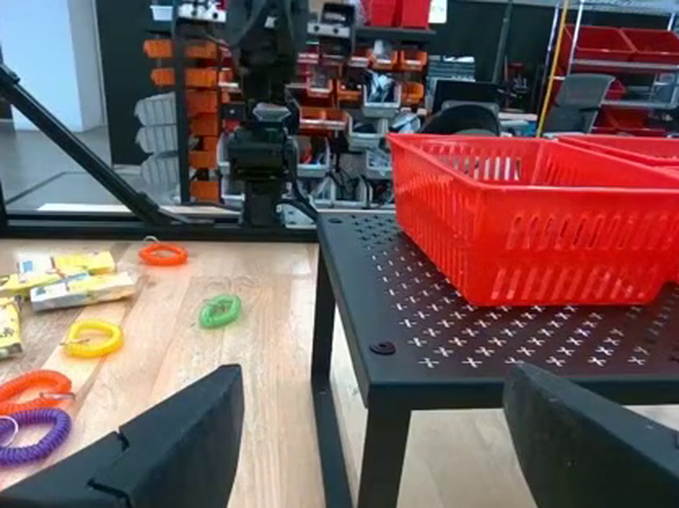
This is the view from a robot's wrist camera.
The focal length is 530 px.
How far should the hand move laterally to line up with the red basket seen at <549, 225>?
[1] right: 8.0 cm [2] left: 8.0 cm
[1] right: 8.0 cm
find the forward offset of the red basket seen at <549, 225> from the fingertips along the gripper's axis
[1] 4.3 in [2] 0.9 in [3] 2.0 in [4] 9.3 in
[1] 4.3 in
